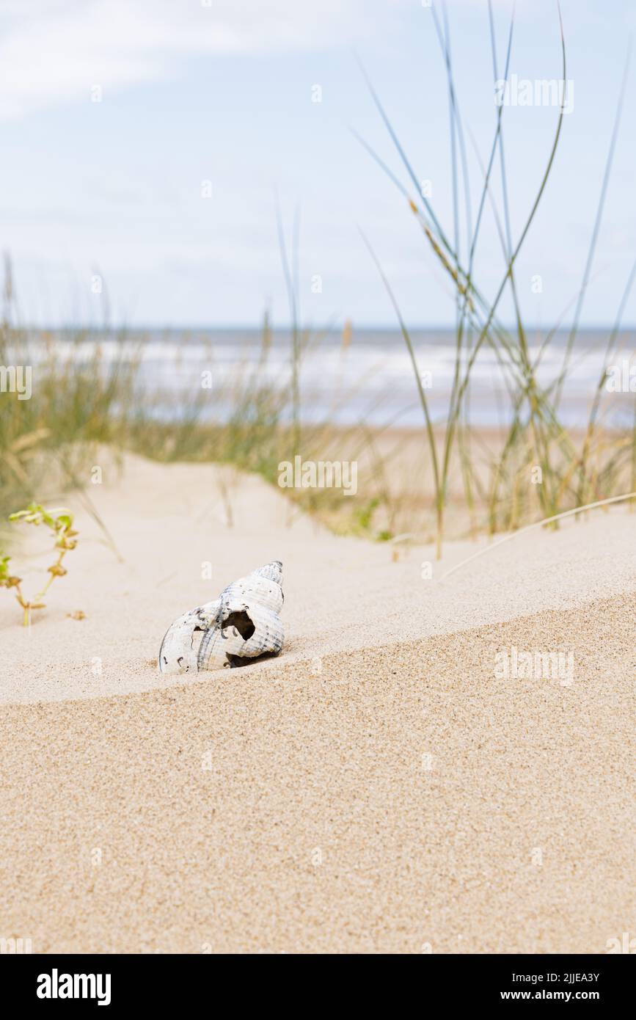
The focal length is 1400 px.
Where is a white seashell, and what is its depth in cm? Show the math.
Pixel: (228, 627)
Opposite edges: (160, 670), (282, 591)
Apparent size = √((282 - 160)² + (670 - 591)²) = 145 px
Physical size ≈ 7.0 cm
Depth = focal length × physical size / apparent size = 1400 × 7.0 / 145 = 67.6 cm
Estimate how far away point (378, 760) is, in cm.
62.2
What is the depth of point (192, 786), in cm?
61.7
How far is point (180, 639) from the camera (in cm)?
67.5
